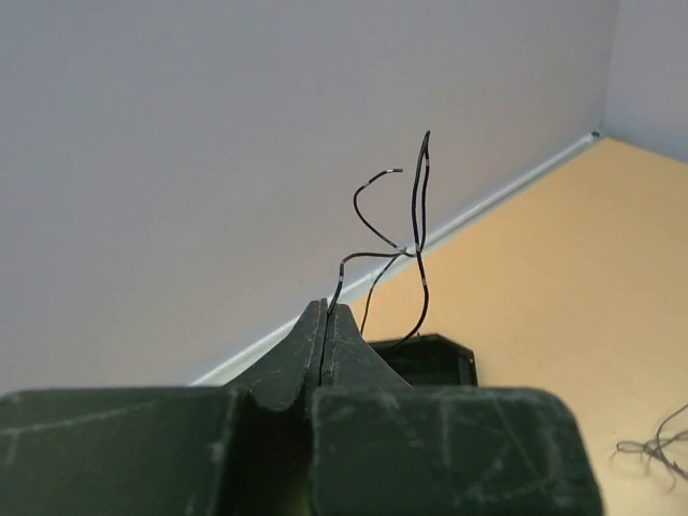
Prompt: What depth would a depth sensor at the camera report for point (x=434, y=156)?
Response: ~66.4 centimetres

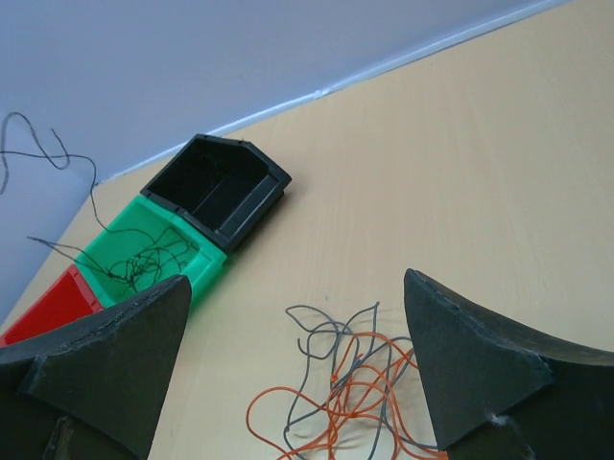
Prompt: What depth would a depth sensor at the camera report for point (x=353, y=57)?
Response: ~58.2 centimetres

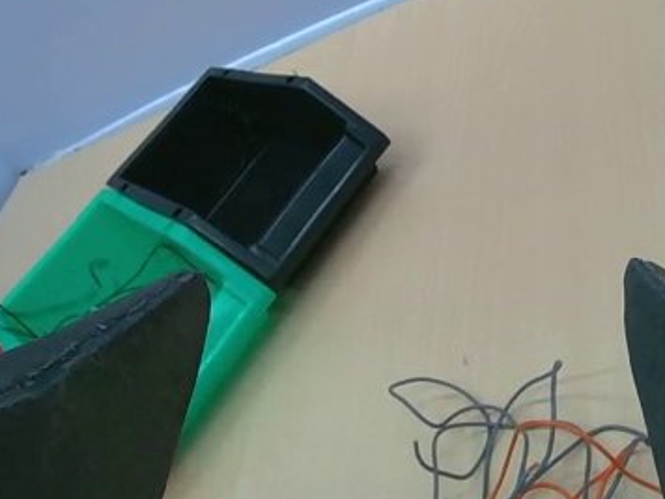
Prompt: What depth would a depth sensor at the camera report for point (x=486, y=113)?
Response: ~46.9 centimetres

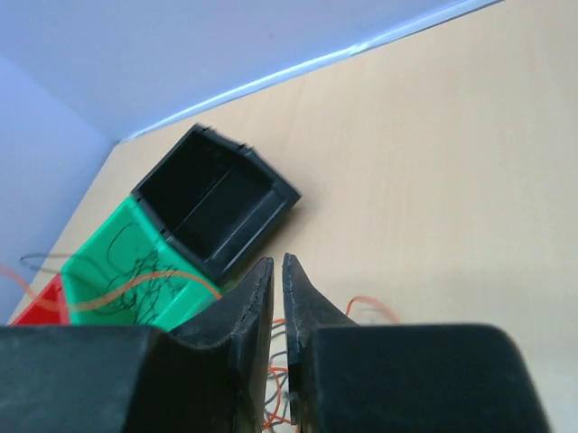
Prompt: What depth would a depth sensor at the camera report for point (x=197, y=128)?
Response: ~43.0 centimetres

